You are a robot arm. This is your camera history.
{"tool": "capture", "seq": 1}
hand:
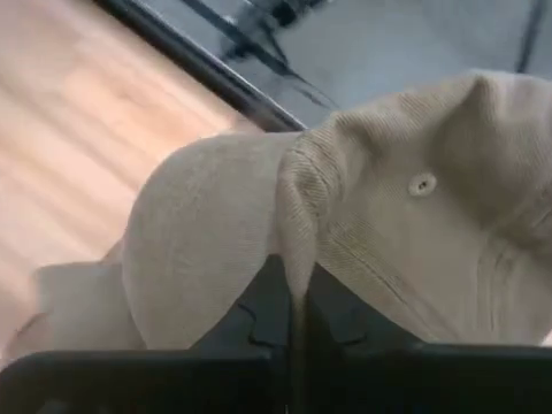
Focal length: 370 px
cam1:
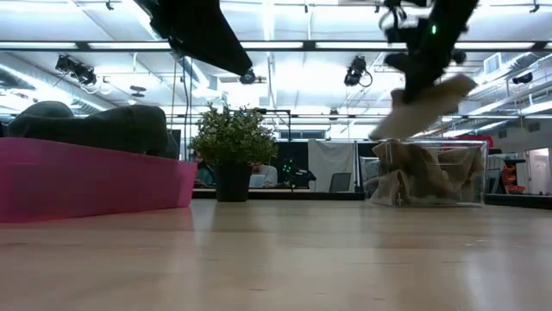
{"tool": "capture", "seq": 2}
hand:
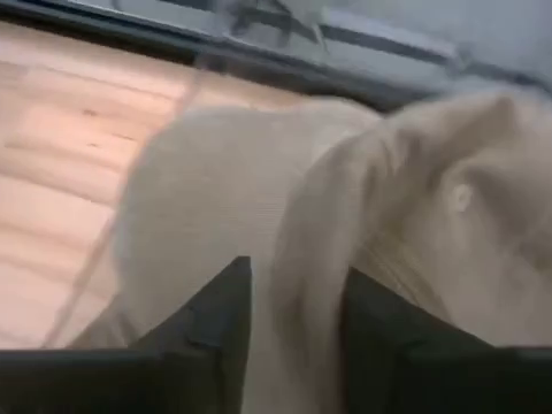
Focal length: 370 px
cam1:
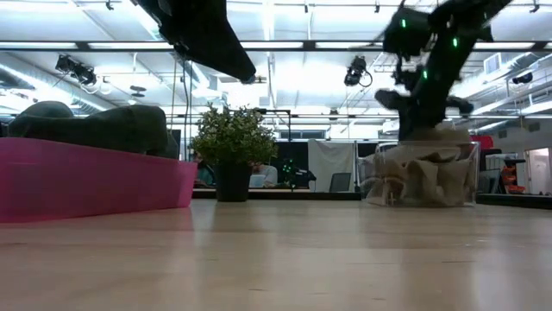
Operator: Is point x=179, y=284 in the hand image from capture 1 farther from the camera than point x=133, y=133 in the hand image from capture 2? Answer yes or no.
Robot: no
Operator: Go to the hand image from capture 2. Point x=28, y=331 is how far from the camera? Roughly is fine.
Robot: 209 millimetres
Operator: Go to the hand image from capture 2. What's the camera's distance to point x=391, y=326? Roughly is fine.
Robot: 68 millimetres
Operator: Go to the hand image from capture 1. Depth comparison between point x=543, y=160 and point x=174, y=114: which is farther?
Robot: point x=174, y=114
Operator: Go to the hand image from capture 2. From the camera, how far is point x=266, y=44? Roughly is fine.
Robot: 292 millimetres
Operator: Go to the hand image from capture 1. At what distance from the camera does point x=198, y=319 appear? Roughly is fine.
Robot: 129 millimetres
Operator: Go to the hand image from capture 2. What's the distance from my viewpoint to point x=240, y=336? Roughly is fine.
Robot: 77 millimetres
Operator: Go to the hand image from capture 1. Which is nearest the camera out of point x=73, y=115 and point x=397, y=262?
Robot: point x=397, y=262
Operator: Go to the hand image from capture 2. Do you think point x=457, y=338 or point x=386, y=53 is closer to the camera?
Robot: point x=457, y=338
